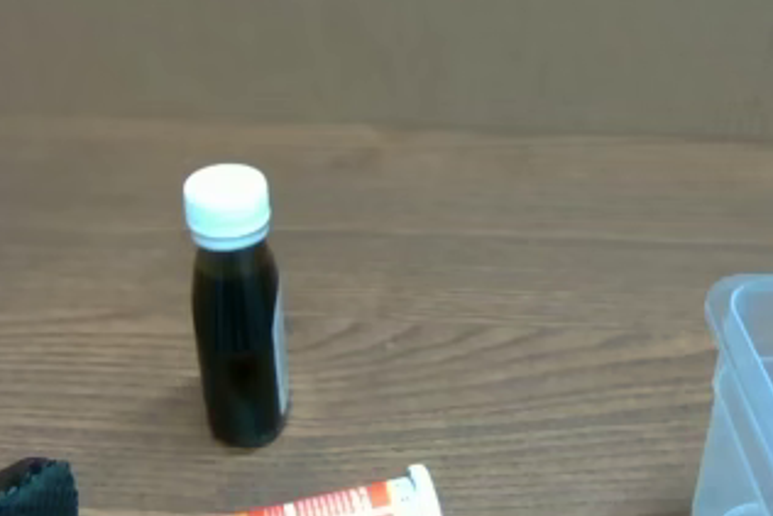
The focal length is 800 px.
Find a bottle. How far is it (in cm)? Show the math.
Location: (240, 343)
Edge pixels: (195, 309), (280, 301)
Span in the image = sqrt((280 - 195)**2 + (309 - 301)**2) = 85 px
Physical span ~ 3.1 cm
Distance = focal length * physical span / span in the image = 800 * 3.1 / 85 = 29.2 cm
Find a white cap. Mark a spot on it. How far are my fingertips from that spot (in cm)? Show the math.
Where the fingertips would meet: at (446, 507), depth ~ 9.5 cm
White cap: at (223, 187), depth ~ 28.4 cm
Ahead = object depth - fingertip depth = 28.4 - 9.5 = 18.9 cm
Right of the fingertips ~ -8.2 cm
Down from the fingertips ~ -4.8 cm
Distance = sqrt(ahead**2 + right**2 + down**2) = sqrt(18.9**2 + (-8.2)**2 + (-4.8)**2) = 21.2 cm
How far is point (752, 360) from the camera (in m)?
0.226
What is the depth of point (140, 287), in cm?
42.1
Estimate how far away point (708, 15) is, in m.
0.575
